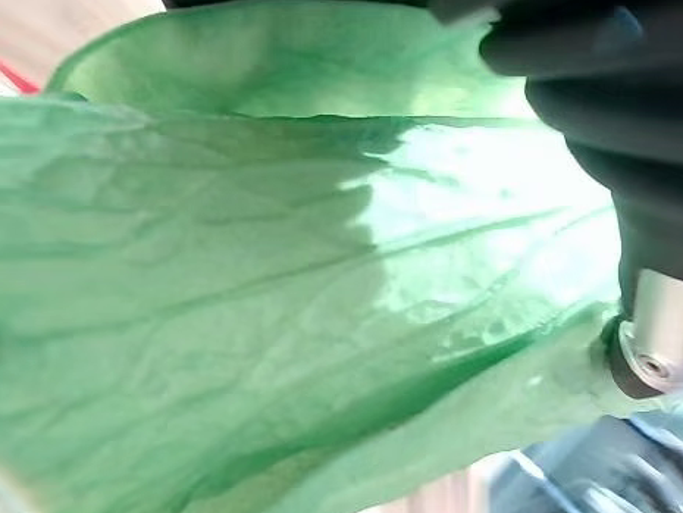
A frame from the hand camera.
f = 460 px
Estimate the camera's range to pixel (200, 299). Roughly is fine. 108 mm
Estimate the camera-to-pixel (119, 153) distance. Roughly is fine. 111 mm
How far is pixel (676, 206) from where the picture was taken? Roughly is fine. 67 mm
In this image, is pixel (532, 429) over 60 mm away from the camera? yes
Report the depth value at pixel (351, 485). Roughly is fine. 108 mm
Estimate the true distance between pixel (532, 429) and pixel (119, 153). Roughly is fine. 123 mm
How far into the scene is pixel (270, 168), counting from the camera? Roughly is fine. 117 mm
